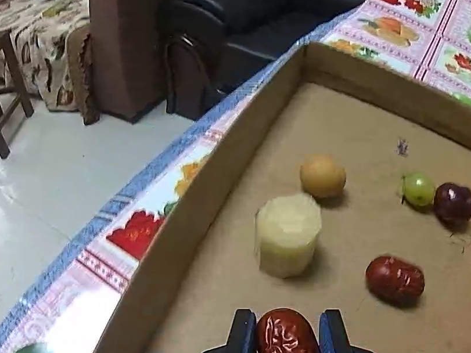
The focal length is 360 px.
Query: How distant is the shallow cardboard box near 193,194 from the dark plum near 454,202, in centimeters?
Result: 15.8 cm
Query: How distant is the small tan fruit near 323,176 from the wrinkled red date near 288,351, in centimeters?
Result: 11.7 cm
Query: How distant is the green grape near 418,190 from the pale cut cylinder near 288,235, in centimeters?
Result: 10.3 cm
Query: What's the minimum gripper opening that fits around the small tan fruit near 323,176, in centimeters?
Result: 2.7 cm
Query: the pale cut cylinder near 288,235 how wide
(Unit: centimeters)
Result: 2.9 cm
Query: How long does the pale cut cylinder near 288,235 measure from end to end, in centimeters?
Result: 4.2 cm
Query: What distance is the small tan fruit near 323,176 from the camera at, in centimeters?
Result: 20.3 cm
